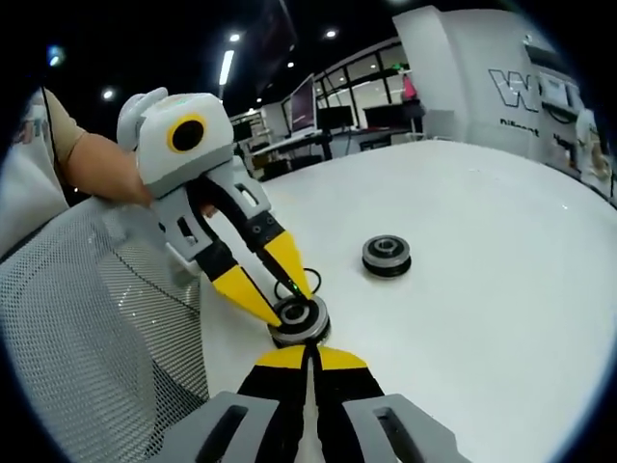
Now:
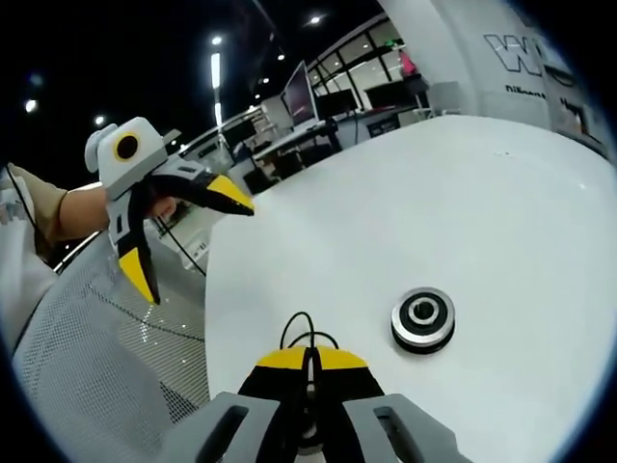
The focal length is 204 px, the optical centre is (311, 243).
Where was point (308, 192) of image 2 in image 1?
[299, 185]
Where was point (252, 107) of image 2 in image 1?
[251, 110]
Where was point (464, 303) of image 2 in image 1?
[420, 253]
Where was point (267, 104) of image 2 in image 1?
[267, 109]
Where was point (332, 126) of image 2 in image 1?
[327, 137]
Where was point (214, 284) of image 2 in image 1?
hidden
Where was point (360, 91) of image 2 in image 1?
[359, 109]
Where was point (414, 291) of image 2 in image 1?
[380, 237]
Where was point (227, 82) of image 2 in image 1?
[234, 81]
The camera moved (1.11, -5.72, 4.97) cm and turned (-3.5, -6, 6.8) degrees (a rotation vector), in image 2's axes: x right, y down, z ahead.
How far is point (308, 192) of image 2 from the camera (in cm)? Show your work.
Match in image 1: (299, 185)
Lens distortion: small
Corrected for the turn = (299, 185) rotated by (3.5, 6, -6.8) degrees = (313, 172)
Disparity in y = 172 - 192 = -20 px
Pixels from centre = 172 - 243 = -71 px
Depth = (focal length · move down - pixels from centre · move ahead) / disparity = (204 · (-5.72) - (-71) · 4.97) / (-20) = (-1166.88 - (-352.87)) / (-20) = -814.01 / (-20) = 40.7 cm
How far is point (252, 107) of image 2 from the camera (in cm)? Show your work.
Match in image 1: (251, 110)
Lens distortion: too large to triangulate
Depth ≈ 360.0 cm
